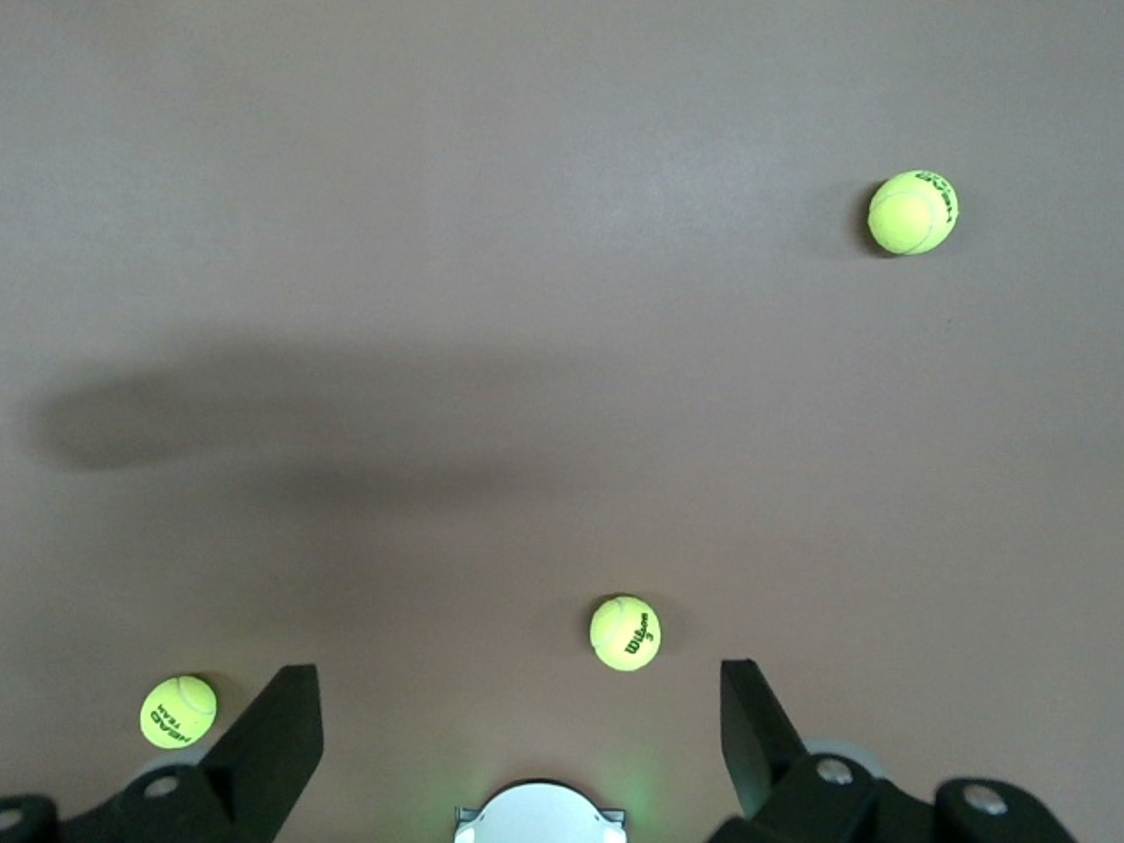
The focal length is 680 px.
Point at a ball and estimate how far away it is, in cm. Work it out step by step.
Pixel: (915, 209)
Edges: (913, 171), (913, 253)
Apparent span = 253 - 171 = 82 px
Physical span ≈ 6.5 cm
Distance from the camera = focal length · physical span / apparent span = 680 · 6.5 / 82 = 53.9 cm
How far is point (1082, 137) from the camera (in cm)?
57.4
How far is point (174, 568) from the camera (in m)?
0.69
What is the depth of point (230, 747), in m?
0.12
